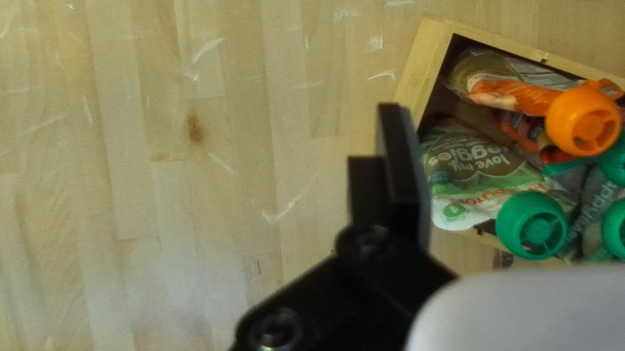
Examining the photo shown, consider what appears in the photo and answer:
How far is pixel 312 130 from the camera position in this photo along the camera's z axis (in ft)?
1.466

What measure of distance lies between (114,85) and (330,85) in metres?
0.146

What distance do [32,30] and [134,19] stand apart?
0.212 ft

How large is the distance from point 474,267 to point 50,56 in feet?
1.130

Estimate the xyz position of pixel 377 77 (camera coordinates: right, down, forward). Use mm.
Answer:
(46, -70, 440)

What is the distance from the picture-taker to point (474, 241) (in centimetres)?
49.1

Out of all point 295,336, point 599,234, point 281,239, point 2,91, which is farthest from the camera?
point 281,239

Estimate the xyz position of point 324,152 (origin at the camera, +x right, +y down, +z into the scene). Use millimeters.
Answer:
(9, -17, 453)

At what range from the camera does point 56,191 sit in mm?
441

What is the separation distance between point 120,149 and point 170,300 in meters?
0.118

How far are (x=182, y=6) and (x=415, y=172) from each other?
317 mm

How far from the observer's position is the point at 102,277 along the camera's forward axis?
18.26 inches

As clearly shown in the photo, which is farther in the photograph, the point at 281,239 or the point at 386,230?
the point at 281,239

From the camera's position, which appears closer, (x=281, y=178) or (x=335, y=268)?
(x=335, y=268)

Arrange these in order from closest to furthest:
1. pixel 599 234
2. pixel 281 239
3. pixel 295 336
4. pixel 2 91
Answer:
pixel 295 336
pixel 599 234
pixel 2 91
pixel 281 239

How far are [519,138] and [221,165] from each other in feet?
0.664

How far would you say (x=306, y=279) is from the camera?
0.119 m

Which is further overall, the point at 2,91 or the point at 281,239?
the point at 281,239

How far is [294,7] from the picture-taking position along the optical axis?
0.419 meters

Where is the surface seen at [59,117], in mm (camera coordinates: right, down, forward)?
(-169, -39, 426)

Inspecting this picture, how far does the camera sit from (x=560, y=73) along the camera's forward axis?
1.260 ft

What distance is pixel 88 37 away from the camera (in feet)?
1.350

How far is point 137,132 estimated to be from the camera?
434mm
